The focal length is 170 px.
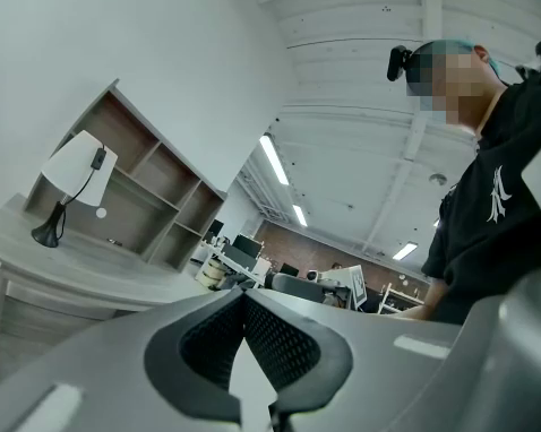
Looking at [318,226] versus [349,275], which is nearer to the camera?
[349,275]

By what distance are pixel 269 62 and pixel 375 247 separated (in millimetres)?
4981

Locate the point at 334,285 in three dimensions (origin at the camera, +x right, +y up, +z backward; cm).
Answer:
(9.9, -10.6, -25.1)

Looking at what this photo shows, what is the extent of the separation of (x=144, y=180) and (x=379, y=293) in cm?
555.5

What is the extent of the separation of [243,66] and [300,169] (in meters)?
2.37

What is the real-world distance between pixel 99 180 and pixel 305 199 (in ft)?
13.68

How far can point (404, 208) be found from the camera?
267.0 cm

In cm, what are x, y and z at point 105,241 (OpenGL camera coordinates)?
(-79.4, -13.7, -60.5)

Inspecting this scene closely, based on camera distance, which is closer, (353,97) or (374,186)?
(353,97)

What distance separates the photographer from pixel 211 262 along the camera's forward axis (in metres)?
3.14

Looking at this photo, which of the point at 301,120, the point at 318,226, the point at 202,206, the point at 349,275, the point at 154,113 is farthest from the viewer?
the point at 318,226

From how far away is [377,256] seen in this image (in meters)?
4.89

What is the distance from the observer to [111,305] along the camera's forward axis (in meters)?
0.36

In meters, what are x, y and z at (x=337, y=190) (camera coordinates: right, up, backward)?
(1.330, 0.490, -3.292)

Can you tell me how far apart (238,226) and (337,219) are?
2.67 metres

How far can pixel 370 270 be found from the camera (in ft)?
16.22

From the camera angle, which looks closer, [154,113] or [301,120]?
[154,113]

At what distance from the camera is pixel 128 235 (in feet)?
2.37

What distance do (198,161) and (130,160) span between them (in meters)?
0.42

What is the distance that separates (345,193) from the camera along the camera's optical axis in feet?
10.70

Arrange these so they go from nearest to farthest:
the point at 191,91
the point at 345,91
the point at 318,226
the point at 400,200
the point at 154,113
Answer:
1. the point at 154,113
2. the point at 191,91
3. the point at 345,91
4. the point at 400,200
5. the point at 318,226

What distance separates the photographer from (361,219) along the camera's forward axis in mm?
3785

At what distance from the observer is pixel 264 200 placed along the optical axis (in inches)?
190.31
